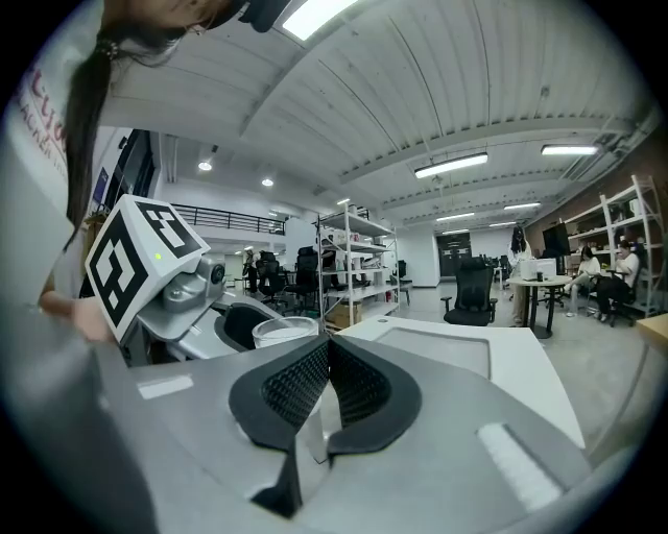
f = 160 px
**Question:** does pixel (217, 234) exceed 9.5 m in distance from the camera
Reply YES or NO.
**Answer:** NO

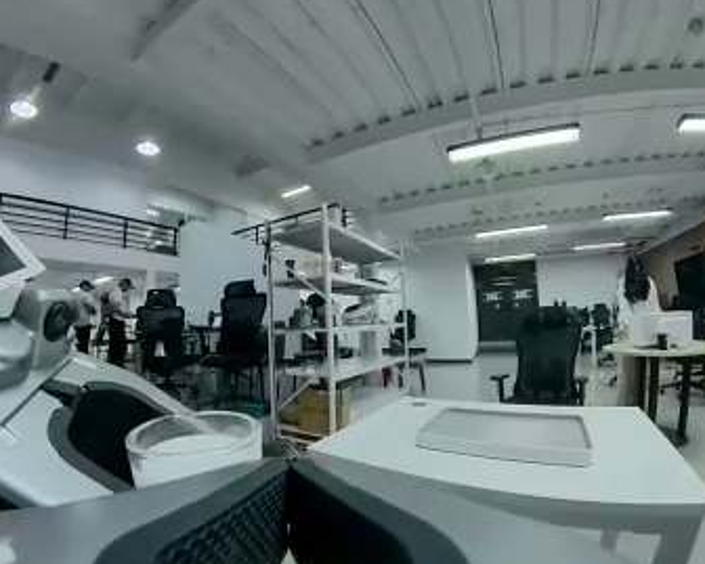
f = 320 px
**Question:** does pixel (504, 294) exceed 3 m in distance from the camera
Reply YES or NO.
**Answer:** YES

